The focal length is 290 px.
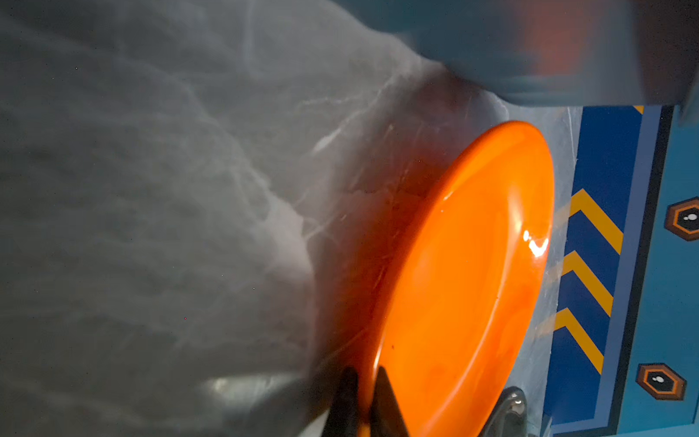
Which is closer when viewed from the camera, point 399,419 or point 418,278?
point 399,419

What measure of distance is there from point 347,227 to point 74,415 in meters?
0.068

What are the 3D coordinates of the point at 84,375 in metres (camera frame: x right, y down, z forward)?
(-0.047, 0.026, 0.055)

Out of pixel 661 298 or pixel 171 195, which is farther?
pixel 661 298

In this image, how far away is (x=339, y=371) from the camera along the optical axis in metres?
0.099

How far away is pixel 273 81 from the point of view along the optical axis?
7.0 centimetres

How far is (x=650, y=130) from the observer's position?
331mm

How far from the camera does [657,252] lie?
1.119ft

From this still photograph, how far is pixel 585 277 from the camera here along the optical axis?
0.397 m

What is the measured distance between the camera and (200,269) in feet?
0.214

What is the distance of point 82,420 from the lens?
55 mm

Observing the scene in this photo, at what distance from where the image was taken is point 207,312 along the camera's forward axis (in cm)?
6.7

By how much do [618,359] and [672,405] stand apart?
65 millimetres

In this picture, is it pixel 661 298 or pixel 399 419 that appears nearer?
pixel 399 419

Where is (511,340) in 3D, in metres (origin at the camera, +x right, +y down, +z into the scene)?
(0.096, 0.067, 0.168)

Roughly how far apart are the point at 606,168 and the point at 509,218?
1.106ft

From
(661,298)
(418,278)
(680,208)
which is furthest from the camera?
(661,298)

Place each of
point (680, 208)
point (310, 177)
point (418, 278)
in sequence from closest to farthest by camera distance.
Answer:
point (310, 177) < point (418, 278) < point (680, 208)

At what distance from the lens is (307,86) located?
7.6 centimetres

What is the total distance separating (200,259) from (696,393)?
21.92 inches

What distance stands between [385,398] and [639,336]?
0.481 meters

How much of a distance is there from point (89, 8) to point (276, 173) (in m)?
0.040

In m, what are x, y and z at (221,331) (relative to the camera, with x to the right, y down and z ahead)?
(-0.030, 0.025, 0.070)
